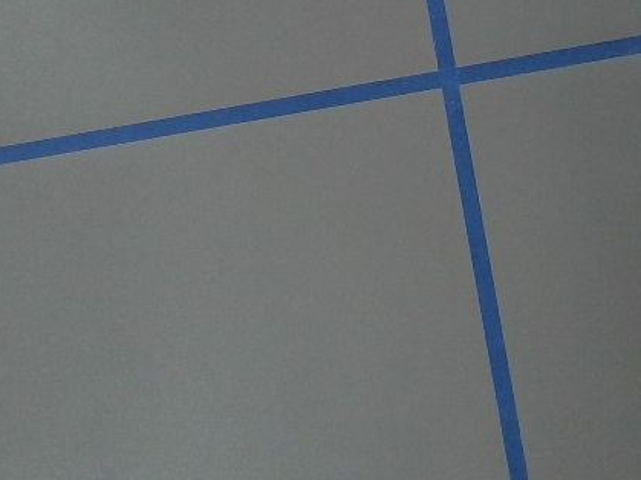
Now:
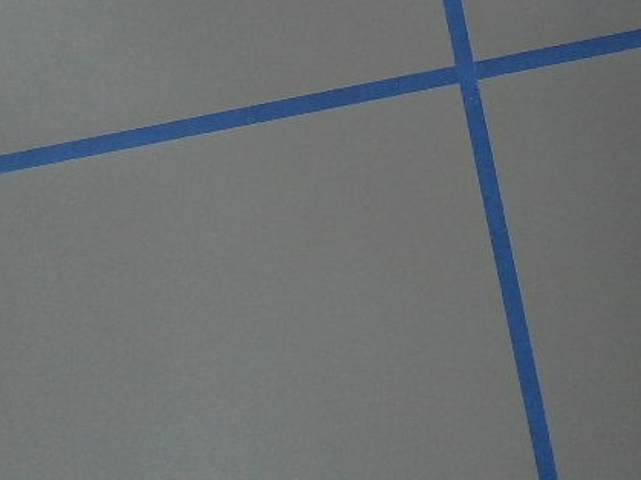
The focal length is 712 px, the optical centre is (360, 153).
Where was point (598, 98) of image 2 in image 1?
[576, 106]
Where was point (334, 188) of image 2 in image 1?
[318, 187]
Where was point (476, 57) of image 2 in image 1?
[458, 63]
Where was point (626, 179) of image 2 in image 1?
[600, 185]
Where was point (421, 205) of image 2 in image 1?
[402, 205]
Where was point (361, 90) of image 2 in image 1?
[347, 93]
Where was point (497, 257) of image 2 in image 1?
[474, 257]
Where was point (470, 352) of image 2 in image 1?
[446, 347]
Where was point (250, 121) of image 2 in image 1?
[238, 120]
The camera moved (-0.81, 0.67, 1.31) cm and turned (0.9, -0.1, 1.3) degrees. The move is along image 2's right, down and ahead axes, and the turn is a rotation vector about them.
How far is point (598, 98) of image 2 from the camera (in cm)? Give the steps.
In image 1: (576, 106)
Lens distortion: small
Without the rotation = (576, 106) rotated by (-0.9, 0.1, -1.3) degrees = (576, 112)
Shift in x = 576 - 598 = -22 px
Pixels from centre = 576 - 360 = 216 px
Depth = (focal length × move right - pixels from centre × move ahead) / shift = (712 × (-0.81) - 216 × 1.31) / (-22) = (-576.72 - 282.96) / (-22) = -859.68 / (-22) = 39.1 cm
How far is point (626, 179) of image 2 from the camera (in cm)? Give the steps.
In image 1: (600, 185)
Lens distortion: small
Without the rotation = (600, 185) rotated by (-0.9, 0.1, -1.3) degrees = (602, 191)
Shift in x = 602 - 626 = -24 px
Pixels from centre = 602 - 360 = 242 px
Depth = (focal length × move right - pixels from centre × move ahead) / shift = (712 × (-0.81) - 242 × 1.31) / (-24) = (-576.72 - 317.02) / (-24) = -893.74 / (-24) = 37.2 cm
